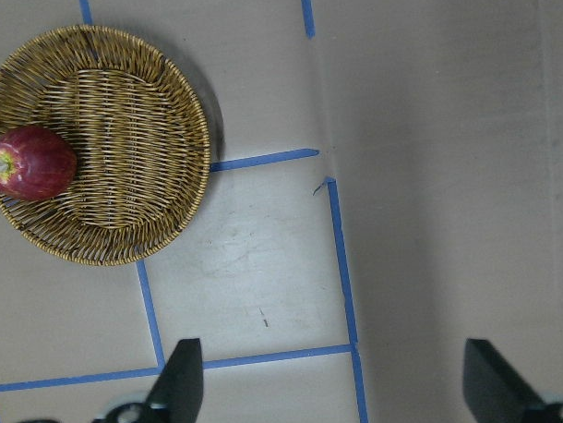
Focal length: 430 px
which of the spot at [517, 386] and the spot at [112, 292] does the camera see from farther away The spot at [112, 292]
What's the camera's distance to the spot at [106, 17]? Roughly 465 millimetres
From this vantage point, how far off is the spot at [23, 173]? Roughly 415 millimetres
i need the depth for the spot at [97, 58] Roughly 458 millimetres
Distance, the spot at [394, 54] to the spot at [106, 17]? Roughly 309 millimetres
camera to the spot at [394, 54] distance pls Roughly 448 millimetres
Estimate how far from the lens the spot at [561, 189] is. Roughly 458 millimetres
